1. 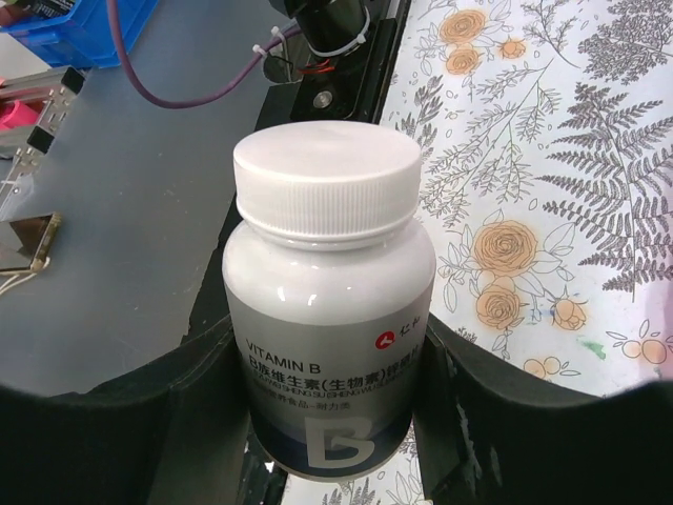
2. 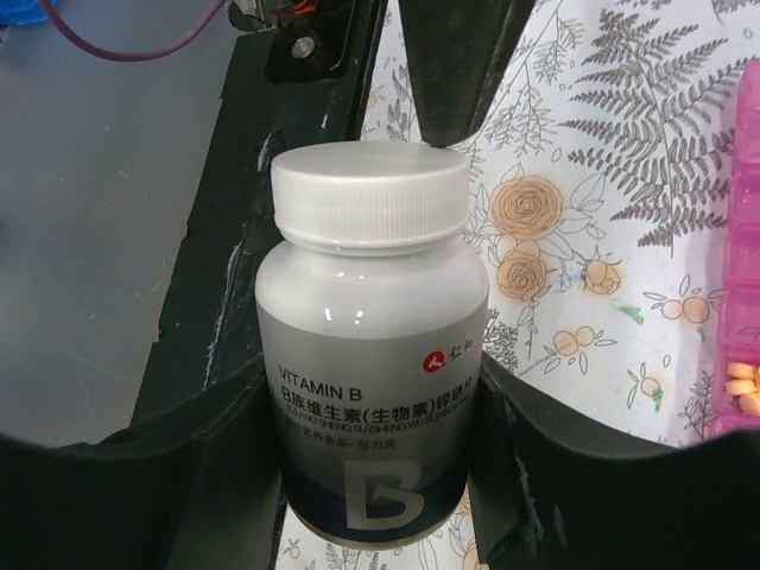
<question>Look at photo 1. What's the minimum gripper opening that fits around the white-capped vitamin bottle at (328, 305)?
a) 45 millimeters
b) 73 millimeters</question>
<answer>a)</answer>
